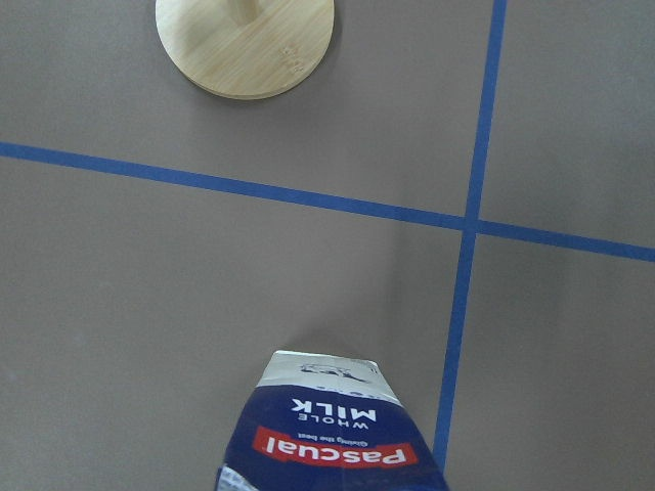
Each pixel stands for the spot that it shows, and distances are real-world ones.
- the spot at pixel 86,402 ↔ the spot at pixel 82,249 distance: 4.2 inches
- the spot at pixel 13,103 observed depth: 13.5 inches
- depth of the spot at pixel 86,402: 13.0 inches
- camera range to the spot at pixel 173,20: 13.4 inches
